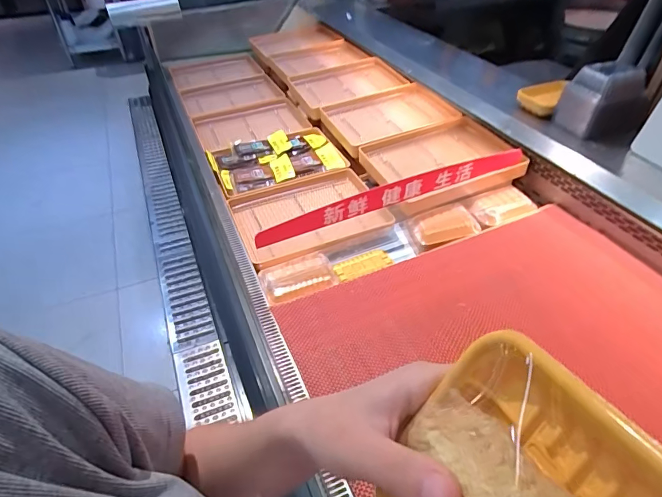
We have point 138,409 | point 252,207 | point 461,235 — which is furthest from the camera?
point 252,207

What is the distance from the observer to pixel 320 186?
1.28m

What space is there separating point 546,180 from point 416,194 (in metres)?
0.40

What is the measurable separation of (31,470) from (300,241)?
0.88m

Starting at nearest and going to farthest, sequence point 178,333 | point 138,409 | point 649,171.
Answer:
point 138,409, point 649,171, point 178,333

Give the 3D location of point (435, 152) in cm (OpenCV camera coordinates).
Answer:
(32.4, -29.7, 129.8)

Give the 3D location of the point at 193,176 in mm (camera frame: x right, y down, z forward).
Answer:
(-450, -238, 1375)

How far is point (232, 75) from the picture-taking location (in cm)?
194.8

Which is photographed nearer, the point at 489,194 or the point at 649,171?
the point at 649,171

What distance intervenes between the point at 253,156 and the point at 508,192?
774 mm

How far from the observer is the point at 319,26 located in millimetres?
1978

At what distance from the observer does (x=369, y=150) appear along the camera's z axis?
1271 mm

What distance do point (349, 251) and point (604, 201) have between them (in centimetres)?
63.0

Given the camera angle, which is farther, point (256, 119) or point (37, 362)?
point (256, 119)

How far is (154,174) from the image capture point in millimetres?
2561

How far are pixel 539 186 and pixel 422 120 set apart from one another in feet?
1.67

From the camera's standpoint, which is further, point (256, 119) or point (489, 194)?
point (256, 119)

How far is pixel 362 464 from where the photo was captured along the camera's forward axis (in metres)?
0.18

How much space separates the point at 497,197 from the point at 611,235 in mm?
281

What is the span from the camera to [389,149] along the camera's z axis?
1.29m

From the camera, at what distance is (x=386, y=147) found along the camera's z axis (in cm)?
128.1

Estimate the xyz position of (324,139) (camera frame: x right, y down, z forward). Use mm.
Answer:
(-23, -377, 1457)

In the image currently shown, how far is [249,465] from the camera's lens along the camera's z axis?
287 millimetres
